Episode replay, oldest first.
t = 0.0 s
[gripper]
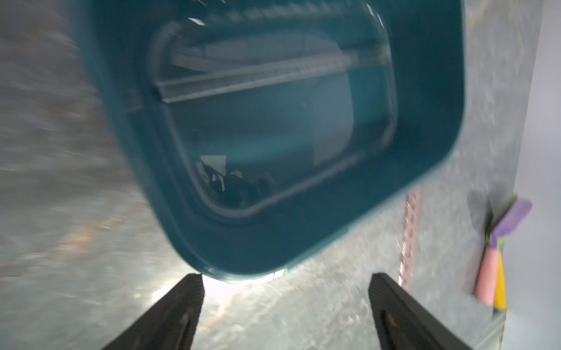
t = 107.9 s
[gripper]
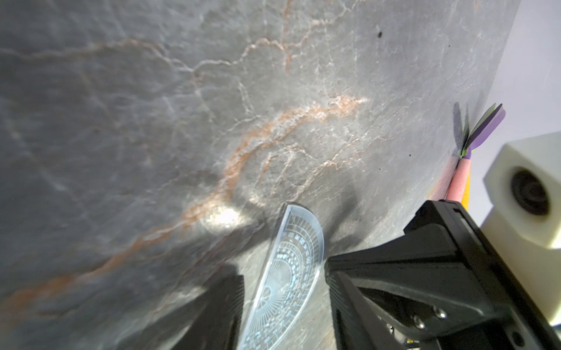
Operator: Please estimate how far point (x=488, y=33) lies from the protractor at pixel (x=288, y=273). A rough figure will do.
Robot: The distance is about 42 cm.
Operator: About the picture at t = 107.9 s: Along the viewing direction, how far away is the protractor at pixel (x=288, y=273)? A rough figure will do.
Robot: 12 cm from the camera.
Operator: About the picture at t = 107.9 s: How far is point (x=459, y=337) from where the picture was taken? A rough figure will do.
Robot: It's roughly 11 cm from the lens.
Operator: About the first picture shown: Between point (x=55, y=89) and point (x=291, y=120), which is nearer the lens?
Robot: Should be point (x=55, y=89).
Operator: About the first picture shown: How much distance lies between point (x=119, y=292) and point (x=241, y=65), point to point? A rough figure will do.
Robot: 17 cm or so.
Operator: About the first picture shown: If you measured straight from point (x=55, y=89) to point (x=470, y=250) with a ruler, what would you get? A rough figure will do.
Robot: It's about 57 cm.
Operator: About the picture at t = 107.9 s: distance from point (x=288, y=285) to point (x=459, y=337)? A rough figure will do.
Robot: Straight line: 10 cm.
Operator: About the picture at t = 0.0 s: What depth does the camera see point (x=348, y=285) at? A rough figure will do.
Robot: Looks like 23 cm.
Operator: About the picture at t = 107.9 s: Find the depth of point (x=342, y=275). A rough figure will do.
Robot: Approximately 9 cm.
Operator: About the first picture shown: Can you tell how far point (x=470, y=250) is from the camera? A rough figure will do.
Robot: That's 36 cm.
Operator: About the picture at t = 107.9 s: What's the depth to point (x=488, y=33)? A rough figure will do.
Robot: 28 cm.
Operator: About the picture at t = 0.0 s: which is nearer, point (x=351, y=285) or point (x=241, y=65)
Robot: Point (x=241, y=65) is nearer the lens.
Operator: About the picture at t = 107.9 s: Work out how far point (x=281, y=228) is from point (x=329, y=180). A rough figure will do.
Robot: My estimate is 4 cm.
